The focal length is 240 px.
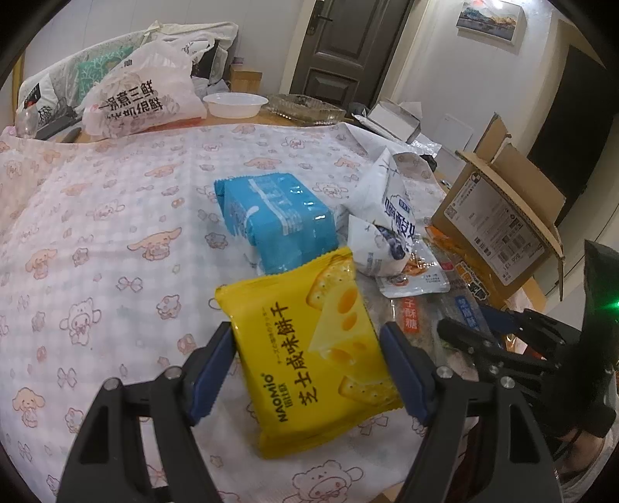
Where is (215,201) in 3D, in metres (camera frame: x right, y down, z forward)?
(-0.092, -0.061, 0.218)

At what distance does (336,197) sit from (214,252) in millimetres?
161

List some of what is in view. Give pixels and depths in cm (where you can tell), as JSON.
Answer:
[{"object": "blue snack pack", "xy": [277, 221], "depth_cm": 15.9}, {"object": "dark panelled door", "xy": [341, 50]}, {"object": "white plastic bowl", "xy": [235, 105], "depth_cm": 37.3}, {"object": "printed white plastic bag", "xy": [143, 97], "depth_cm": 23.4}, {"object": "clear glass dish", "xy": [306, 108]}, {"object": "yellow cheese cracker packet", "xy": [313, 341], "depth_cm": 10.6}]

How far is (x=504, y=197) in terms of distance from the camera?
0.196 m

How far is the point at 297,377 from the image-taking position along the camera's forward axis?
96 mm

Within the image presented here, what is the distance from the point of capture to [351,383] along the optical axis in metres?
0.097

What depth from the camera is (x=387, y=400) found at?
3.69 inches

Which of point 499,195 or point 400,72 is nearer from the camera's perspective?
point 499,195

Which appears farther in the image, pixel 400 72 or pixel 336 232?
pixel 400 72

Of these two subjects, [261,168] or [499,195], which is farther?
[261,168]

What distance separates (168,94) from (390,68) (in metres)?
2.240

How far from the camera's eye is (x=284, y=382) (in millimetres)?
94

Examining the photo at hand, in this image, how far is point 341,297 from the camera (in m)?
0.120

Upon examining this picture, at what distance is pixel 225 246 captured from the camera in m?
0.183

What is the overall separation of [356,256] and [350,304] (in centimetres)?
6.9

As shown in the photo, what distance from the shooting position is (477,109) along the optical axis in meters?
1.109

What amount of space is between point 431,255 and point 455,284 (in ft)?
0.122

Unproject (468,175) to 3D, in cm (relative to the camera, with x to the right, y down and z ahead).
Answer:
(19.4, -10.5, 22.6)
